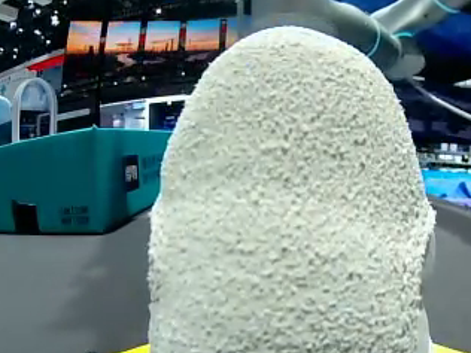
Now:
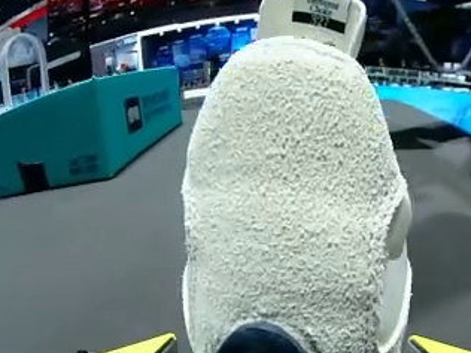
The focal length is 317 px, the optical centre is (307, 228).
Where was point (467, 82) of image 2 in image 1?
[463, 162]
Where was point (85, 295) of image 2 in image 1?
[54, 340]
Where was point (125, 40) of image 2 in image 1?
[134, 105]
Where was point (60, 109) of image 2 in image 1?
[59, 152]
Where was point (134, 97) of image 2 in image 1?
[134, 155]
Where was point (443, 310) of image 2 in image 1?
out of view
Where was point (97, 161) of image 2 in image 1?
[89, 214]
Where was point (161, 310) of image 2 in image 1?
out of view
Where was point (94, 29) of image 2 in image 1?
[106, 88]
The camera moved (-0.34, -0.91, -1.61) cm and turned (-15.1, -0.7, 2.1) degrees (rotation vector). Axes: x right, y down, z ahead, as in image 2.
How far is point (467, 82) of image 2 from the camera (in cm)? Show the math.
Same point in image 1: (463, 162)
Lens distortion: too large to triangulate
Estimated depth ≈ 235.8 cm
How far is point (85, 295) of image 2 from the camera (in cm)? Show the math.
Same point in image 1: (54, 340)
Lens distortion: too large to triangulate
Estimated depth ≈ 17.1 cm
